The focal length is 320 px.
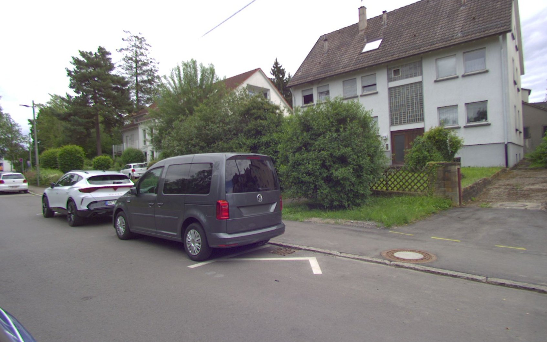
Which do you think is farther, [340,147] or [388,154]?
[388,154]

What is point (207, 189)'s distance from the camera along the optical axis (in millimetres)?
5146

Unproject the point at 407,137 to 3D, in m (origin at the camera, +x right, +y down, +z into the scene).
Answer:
(8.40, -2.01, 20.35)

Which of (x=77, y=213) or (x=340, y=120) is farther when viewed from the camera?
(x=340, y=120)

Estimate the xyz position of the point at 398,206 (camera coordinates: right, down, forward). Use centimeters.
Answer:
(330, 90, 862)

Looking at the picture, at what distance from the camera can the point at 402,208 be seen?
26.1 feet

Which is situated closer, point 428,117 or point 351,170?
point 351,170

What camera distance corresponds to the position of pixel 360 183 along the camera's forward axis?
9.29m

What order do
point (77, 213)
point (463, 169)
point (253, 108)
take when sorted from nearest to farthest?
1. point (77, 213)
2. point (463, 169)
3. point (253, 108)

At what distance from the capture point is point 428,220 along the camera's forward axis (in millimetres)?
7589

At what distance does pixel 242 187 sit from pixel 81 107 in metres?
42.0

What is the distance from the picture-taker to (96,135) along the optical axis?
48987 mm

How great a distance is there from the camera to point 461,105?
720 inches

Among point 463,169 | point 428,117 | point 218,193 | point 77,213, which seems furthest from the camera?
point 428,117

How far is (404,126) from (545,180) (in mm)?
8950

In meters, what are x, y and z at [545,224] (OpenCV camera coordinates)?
(5.54, 1.05, 6.66)

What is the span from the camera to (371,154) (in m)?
9.95

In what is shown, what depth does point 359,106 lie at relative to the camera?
962 cm

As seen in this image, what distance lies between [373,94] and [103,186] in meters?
17.9

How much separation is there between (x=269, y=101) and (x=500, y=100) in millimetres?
12666

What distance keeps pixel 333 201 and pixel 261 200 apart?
431 cm

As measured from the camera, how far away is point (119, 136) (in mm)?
56151

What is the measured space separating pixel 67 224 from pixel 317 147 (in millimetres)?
7154
